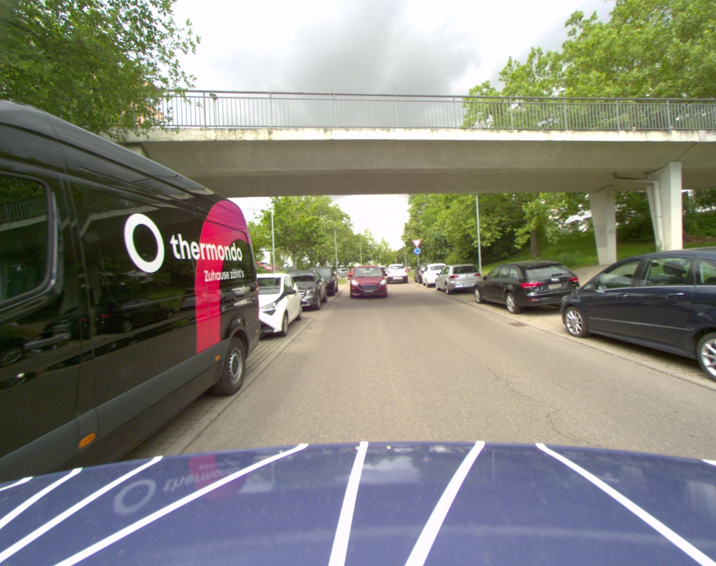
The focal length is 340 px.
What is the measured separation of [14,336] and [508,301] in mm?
10446

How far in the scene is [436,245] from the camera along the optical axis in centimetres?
4100

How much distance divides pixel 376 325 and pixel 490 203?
24.3m

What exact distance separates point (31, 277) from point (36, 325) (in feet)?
0.83

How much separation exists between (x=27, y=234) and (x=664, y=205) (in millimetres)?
17786

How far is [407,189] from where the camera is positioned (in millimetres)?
14624

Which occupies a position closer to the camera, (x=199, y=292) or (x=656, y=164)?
(x=199, y=292)

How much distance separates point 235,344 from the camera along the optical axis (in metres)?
4.64

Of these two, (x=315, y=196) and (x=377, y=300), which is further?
(x=377, y=300)

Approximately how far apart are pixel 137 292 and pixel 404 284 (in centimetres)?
2496

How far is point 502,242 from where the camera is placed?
34.3m

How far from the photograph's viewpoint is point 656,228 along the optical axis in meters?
13.3

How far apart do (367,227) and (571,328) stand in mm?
64045

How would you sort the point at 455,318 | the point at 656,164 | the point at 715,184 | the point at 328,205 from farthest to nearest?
1. the point at 328,205
2. the point at 715,184
3. the point at 656,164
4. the point at 455,318

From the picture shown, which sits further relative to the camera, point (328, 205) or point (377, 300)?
point (328, 205)

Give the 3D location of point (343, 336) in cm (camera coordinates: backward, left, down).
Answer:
(-844, 35, 131)

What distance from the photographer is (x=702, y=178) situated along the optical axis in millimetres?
15428

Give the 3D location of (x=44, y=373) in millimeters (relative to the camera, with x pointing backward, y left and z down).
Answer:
(-1855, 1641, 474)

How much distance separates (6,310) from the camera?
1674mm

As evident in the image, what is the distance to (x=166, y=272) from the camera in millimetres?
3042

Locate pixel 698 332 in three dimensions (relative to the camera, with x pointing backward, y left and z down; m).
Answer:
(-4.08, -4.10, 0.59)

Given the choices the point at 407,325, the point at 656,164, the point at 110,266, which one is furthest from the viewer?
the point at 656,164

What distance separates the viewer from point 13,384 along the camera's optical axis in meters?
1.66
